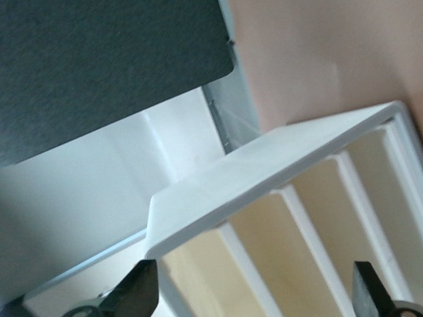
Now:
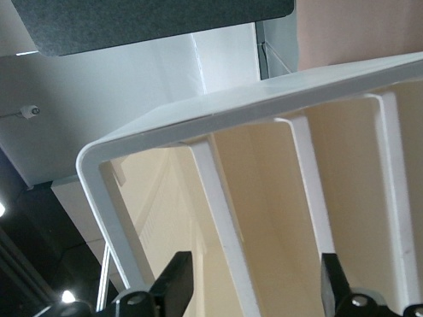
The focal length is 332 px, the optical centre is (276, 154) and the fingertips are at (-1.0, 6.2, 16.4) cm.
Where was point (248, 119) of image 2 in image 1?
[253, 199]
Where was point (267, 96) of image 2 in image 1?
[260, 177]
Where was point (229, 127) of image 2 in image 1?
[241, 208]
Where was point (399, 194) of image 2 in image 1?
[371, 219]
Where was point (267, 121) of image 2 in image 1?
[265, 196]
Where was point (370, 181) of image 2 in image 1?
[347, 215]
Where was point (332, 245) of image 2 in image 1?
[334, 271]
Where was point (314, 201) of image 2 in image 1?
[313, 242]
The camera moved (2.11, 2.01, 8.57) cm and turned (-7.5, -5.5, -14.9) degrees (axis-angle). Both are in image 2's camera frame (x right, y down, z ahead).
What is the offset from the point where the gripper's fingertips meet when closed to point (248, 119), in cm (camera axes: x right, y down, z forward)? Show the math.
Same point in image 1: (253, 199)
Lens distortion: small
Without the rotation = (253, 199) rotated by (7.5, 5.5, 14.9) degrees = (280, 152)
Parallax in y = 152 - 119 = 33 px
Pixels from centre = 152 - 154 = -2 px
Depth = (focal length * move down - pixels from centre * move ahead) / parallax = (332 * 2.01 - (-2) * 8.57) / 33 = (667.32 - (-17.14)) / 33 = 684.46 / 33 = 20.7 cm
Right of the camera = (x - centre x) * depth / focal length = (248 - 276) * 20.7 / 332 = -1.7 cm
Down from the camera = (y - centre y) * depth / focal length = (119 - 154) * 20.7 / 332 = -2.2 cm
From the fingertips = (right, down, depth) - fingertips = (-1.7, -2.2, 20.7) - (-1.0, 6.2, 16.4) = (-0.7, -8.4, 4.3) cm
Between the fingers? no
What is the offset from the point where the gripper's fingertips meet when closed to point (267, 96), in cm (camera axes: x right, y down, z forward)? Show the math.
Same point in image 1: (260, 177)
Lens distortion: small
Without the rotation = (260, 177) rotated by (7.5, 5.5, 14.9) degrees = (292, 133)
Parallax in y = 133 - 96 = 37 px
Pixels from centre = 133 - 154 = -21 px
Depth = (focal length * move down - pixels from centre * move ahead) / parallax = (332 * 2.01 - (-21) * 8.57) / 37 = (667.32 - (-179.97)) / 37 = 847.29 / 37 = 22.9 cm
Right of the camera = (x - centre x) * depth / focal length = (267 - 276) * 22.9 / 332 = -0.6 cm
Down from the camera = (y - centre y) * depth / focal length = (96 - 154) * 22.9 / 332 = -4.0 cm
From the fingertips = (right, down, depth) - fingertips = (-0.6, -4.0, 22.9) - (-1.0, 6.2, 16.4) = (0.4, -10.2, 6.5) cm
Between the fingers? no
